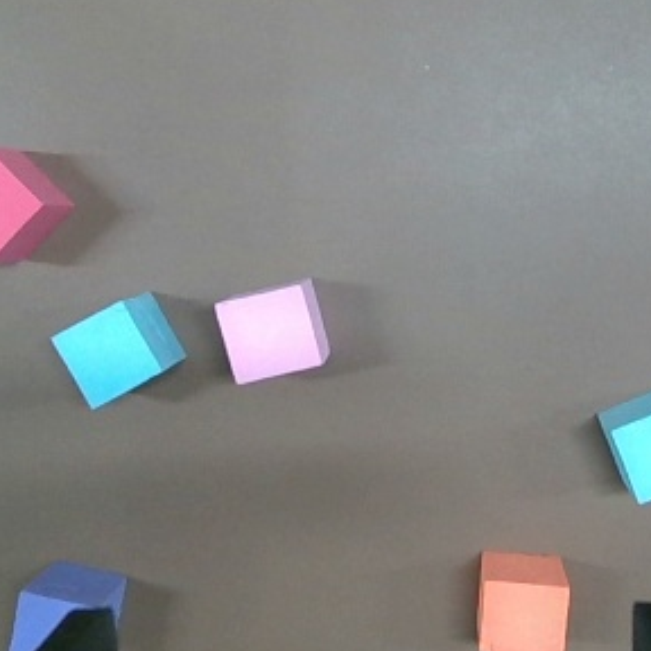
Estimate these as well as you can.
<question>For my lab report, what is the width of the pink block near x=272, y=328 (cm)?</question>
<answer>The pink block near x=272, y=328: about 6.9 cm.</answer>
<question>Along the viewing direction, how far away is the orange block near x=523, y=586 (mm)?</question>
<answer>That's 632 mm.</answer>
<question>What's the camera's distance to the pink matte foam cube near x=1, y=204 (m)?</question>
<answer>I'd estimate 0.608 m.</answer>
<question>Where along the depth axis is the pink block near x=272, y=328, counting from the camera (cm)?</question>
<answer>Depth: 61.3 cm.</answer>
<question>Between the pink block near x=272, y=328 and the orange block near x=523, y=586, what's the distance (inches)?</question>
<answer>roughly 10.2 in</answer>
